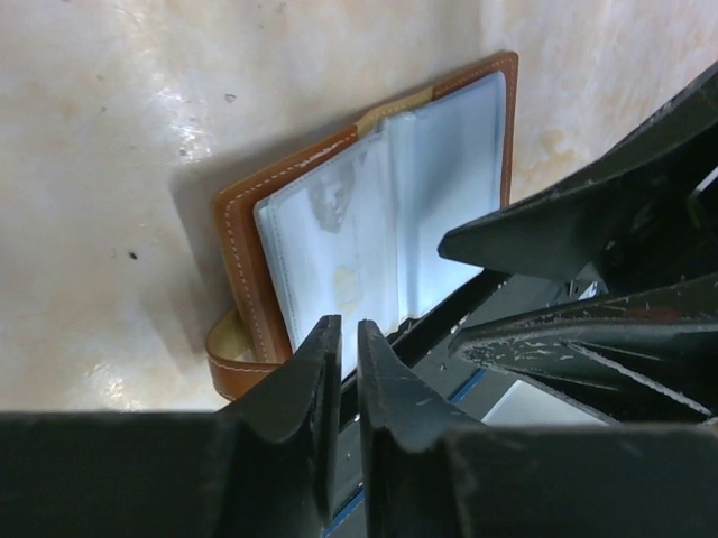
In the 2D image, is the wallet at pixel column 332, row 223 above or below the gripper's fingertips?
above
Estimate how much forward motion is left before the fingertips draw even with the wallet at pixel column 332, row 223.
1.3 in
